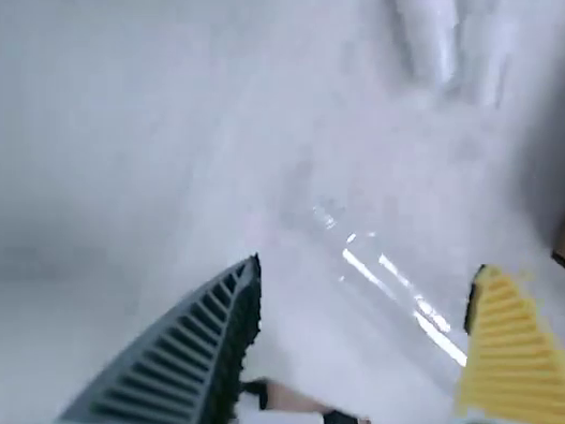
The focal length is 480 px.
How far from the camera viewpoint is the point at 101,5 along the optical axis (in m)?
0.21

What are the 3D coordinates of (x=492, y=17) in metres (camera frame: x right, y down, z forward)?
(0.094, -0.087, 0.212)

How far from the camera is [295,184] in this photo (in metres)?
0.23

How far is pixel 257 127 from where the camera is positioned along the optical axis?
0.22 meters

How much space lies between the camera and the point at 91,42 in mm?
213

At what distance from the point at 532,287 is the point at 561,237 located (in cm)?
2.9

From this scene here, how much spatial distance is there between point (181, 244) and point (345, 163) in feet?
0.29

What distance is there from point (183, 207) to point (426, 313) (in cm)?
13.4

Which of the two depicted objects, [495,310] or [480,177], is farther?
[480,177]

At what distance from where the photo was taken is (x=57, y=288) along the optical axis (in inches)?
9.58

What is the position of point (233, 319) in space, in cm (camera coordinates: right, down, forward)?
(-1.1, 2.4, 10.9)

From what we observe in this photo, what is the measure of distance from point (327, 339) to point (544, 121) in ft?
0.49

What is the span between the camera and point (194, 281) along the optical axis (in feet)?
0.80

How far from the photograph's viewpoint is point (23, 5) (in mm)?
209

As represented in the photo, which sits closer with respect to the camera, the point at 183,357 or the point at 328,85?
the point at 183,357

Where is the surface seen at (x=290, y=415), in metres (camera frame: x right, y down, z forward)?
(0.004, 0.107, 0.260)

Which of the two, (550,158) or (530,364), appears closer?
(530,364)

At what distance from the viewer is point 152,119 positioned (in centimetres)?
22.2

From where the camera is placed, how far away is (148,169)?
0.23 meters
